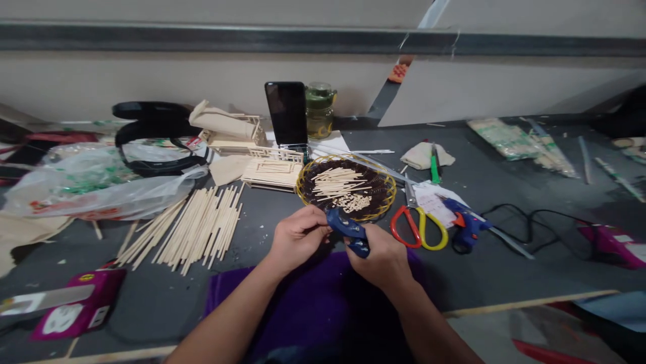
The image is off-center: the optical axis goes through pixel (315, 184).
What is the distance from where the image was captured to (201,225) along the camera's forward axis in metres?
0.329

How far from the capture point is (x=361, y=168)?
1.321ft

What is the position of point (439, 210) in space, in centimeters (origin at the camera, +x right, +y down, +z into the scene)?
(28.8, 8.1, 36.9)

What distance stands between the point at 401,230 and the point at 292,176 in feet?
0.906

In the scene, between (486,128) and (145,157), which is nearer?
(145,157)

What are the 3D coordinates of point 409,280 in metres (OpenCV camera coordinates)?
(0.131, 0.179, 0.222)

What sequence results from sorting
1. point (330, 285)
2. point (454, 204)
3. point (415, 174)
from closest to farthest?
point (330, 285), point (454, 204), point (415, 174)

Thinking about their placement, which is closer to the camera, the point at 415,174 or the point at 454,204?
the point at 454,204

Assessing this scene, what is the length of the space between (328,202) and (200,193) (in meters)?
0.301

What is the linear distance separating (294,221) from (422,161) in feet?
1.359

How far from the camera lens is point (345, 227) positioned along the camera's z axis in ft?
0.718

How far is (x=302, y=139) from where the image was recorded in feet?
1.286

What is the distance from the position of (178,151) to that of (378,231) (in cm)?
53.5

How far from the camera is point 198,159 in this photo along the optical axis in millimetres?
391

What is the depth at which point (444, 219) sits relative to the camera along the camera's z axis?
13.91 inches

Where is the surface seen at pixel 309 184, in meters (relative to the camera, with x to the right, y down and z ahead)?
(-0.015, 0.003, 0.370)

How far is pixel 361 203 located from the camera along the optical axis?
13.82 inches

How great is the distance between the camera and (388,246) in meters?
0.227

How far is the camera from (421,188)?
0.396 meters

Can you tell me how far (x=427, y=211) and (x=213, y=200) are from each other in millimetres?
491

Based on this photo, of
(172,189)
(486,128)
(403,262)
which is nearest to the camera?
(403,262)

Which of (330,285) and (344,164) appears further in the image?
(344,164)

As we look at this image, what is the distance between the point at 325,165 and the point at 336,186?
0.243ft
